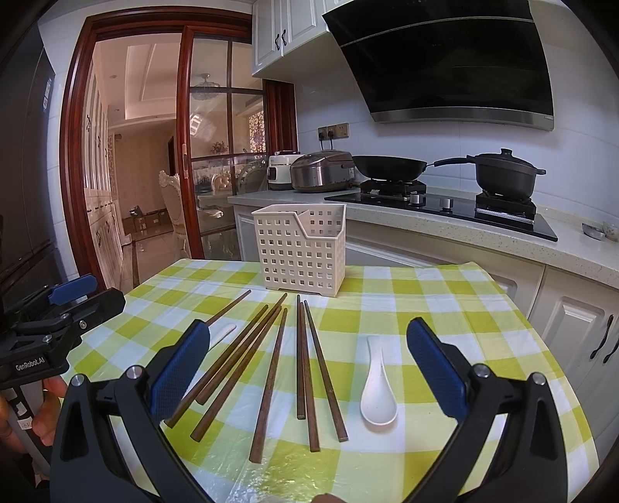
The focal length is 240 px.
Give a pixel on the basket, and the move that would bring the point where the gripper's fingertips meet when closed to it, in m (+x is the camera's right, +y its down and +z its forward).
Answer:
[300,251], offset (-0.015, -0.042, 0.263)

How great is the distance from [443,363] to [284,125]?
1.846m

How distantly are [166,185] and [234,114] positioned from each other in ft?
3.992

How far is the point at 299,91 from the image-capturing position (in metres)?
1.475

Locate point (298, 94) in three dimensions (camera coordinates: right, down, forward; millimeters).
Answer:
(-74, -1191, 1491)

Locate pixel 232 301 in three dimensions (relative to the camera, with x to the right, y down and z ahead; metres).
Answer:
(-0.137, 0.083, 0.409)

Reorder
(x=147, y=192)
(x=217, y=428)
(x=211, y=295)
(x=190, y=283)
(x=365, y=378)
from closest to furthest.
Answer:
(x=217, y=428) → (x=365, y=378) → (x=211, y=295) → (x=190, y=283) → (x=147, y=192)

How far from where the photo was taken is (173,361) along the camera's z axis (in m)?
0.075

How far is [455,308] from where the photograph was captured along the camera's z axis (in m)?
0.330

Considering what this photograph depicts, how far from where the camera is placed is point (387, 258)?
68.1cm

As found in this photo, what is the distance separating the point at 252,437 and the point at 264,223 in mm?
317

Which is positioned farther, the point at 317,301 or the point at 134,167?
the point at 134,167

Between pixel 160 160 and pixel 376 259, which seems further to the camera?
pixel 160 160

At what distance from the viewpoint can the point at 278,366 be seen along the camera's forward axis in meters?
0.259

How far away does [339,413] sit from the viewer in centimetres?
19.0

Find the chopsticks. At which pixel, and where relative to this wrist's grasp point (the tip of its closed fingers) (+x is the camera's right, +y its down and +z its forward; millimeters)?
(271, 367), offset (-45, 95, 124)

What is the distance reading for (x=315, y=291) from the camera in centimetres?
41.0

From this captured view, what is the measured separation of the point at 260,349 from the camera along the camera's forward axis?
11.29 inches

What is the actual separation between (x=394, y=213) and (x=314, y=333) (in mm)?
423
